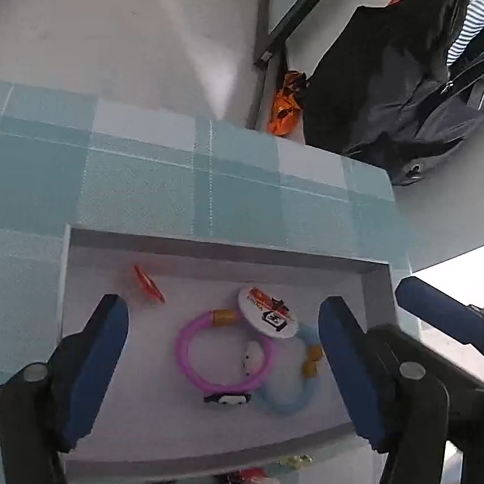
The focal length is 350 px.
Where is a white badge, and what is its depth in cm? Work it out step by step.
Pixel: (267, 315)
Endpoints: (242, 288), (290, 337)
Size in the image = √((290 - 242)² + (337 - 288)²) = 69 px
True size ≈ 4.0 cm
Depth = focal length × true size / size in the image = 350 × 4.0 / 69 = 20.3 cm
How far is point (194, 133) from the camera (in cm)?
24.0
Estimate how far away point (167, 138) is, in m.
0.228
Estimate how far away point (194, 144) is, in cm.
23.7
